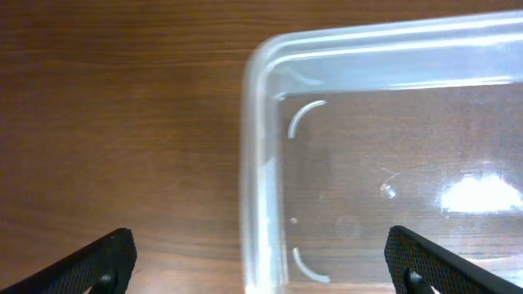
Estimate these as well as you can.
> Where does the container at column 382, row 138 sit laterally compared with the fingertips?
right: 9.5 cm
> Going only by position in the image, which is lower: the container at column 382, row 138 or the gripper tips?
the gripper tips
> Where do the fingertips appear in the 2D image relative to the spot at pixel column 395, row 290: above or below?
above
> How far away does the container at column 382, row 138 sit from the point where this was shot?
20.8 cm
